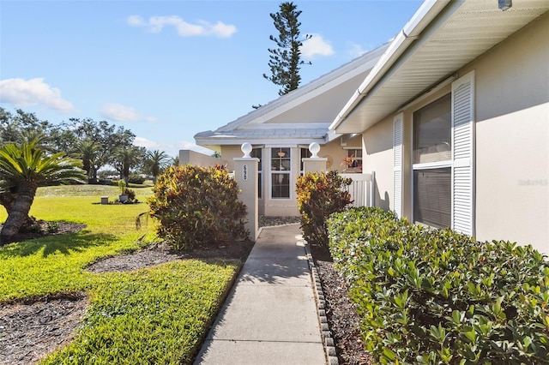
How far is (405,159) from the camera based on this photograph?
232 inches

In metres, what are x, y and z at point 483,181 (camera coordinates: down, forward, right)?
(-0.01, 3.65, 2.43)

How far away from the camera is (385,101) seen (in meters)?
5.67

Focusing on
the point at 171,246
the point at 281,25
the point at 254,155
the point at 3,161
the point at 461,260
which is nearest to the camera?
the point at 461,260

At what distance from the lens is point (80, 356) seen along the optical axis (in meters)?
2.90

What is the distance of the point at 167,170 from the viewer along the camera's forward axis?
7.38m

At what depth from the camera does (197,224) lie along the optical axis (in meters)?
6.86

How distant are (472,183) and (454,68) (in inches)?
59.9

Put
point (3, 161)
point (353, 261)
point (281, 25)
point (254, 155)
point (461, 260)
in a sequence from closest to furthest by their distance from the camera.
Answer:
1. point (461, 260)
2. point (353, 261)
3. point (3, 161)
4. point (254, 155)
5. point (281, 25)

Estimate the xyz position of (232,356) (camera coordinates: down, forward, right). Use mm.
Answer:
(1698, 3070, -415)

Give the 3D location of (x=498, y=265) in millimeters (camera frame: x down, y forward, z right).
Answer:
(635, 2408, 1720)

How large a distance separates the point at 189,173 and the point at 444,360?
6.26 m

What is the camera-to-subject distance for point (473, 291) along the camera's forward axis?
1.92 metres

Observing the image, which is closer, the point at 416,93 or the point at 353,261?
the point at 353,261

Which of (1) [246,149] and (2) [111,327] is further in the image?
(1) [246,149]

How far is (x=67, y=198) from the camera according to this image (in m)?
22.0

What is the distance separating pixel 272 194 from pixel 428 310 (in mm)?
10100

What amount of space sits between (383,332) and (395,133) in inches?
199

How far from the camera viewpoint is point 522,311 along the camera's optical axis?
5.56 feet

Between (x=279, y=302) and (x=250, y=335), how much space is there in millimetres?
934

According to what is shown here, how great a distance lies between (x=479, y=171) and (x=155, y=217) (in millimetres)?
6160

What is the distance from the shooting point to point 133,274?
5.27 m
